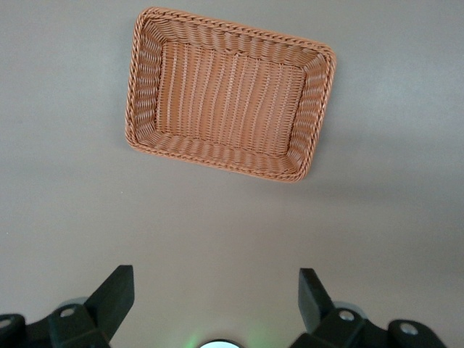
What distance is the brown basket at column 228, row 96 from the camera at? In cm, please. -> About 54.4 centimetres
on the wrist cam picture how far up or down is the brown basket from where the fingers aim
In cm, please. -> 18.5 centimetres up
